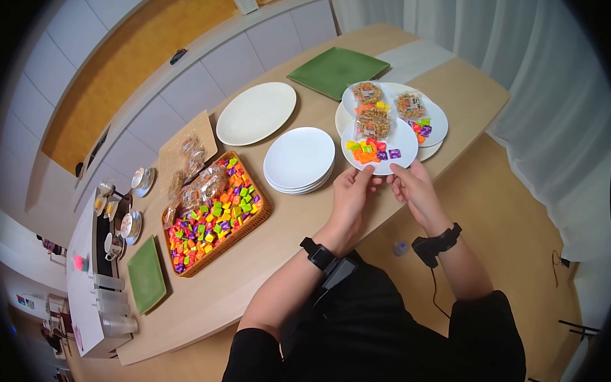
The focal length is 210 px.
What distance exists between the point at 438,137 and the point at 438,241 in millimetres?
270

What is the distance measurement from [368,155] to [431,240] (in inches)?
8.55

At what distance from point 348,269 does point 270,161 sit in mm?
310

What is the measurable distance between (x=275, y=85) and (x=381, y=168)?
0.489 metres

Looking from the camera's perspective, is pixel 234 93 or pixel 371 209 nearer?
pixel 371 209

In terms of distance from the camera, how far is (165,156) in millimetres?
738

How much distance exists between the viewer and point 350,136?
1.525 ft

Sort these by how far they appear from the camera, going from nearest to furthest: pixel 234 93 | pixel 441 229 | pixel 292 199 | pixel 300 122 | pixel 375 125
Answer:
1. pixel 441 229
2. pixel 375 125
3. pixel 292 199
4. pixel 300 122
5. pixel 234 93

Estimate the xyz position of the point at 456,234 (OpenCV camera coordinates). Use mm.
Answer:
(288, 81, 319)

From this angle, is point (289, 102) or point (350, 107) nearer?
point (350, 107)

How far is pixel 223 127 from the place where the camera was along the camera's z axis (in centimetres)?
68.9

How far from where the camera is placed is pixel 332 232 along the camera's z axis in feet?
1.197

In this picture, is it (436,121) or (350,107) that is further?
(350,107)

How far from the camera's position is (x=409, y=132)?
42.7 cm

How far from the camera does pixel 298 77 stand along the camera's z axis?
28.33 inches

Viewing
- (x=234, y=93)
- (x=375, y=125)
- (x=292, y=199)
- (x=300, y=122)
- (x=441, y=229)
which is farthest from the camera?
(x=234, y=93)

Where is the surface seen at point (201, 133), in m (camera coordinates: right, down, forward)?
(-0.414, -0.230, 0.736)

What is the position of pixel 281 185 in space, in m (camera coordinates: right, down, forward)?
(-0.055, -0.012, 0.479)

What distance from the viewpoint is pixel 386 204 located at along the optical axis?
45.2 centimetres

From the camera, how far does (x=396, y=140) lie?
43.6 cm

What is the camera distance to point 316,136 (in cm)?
50.0

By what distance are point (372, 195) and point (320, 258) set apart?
0.619 ft

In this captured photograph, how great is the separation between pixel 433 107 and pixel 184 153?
849 mm
